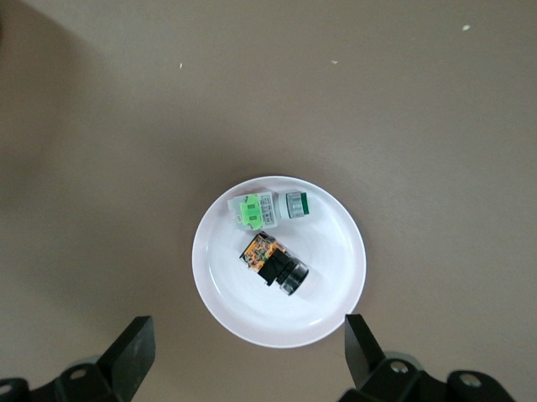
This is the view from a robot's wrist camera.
[INFO] fingertips to the orange switch near 273,265 along approach axis: 165 millimetres
[INFO] the orange switch near 273,265 lateral displacement: Right by 15 millimetres
